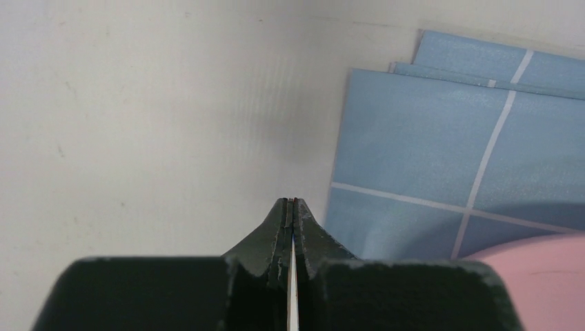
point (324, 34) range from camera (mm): 149
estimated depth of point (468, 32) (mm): 138
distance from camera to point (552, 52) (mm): 133
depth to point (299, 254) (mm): 80
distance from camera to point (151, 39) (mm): 166
